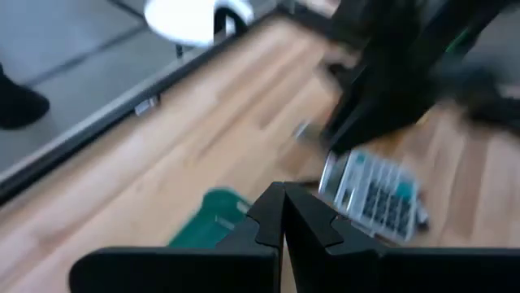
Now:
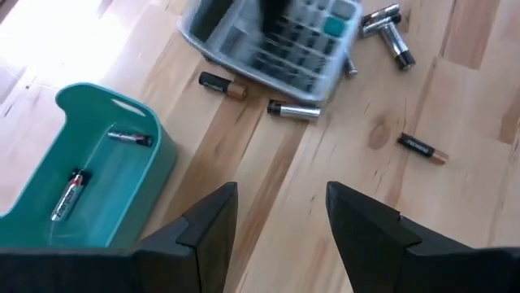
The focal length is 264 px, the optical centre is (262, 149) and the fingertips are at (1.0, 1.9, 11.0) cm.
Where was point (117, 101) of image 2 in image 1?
[239, 203]
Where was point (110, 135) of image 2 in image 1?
[217, 221]
